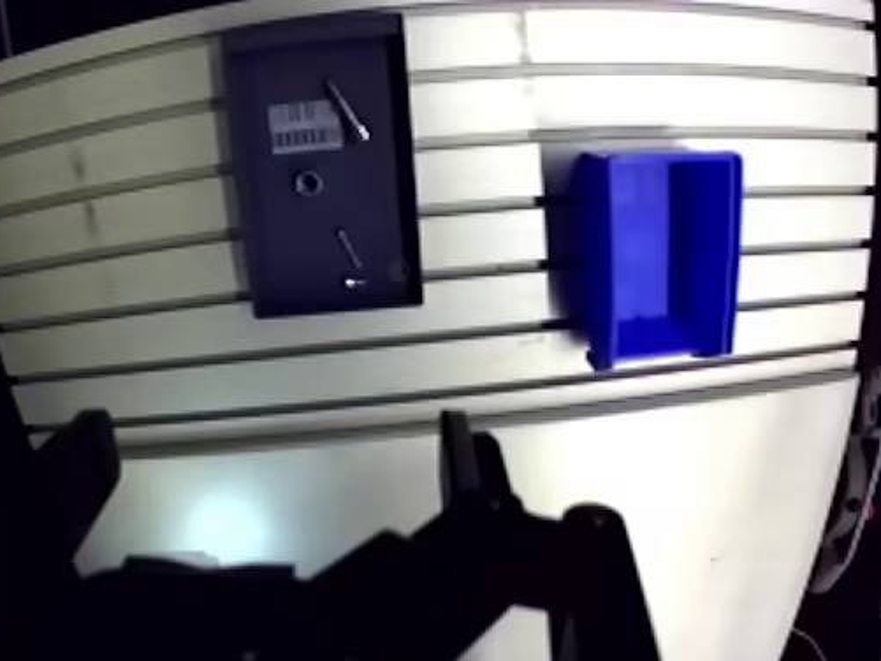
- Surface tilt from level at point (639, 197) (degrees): 1 deg
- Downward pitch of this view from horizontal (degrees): 70 deg
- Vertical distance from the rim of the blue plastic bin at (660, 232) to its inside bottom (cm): 7.0cm
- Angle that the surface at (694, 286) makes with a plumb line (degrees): 10 deg
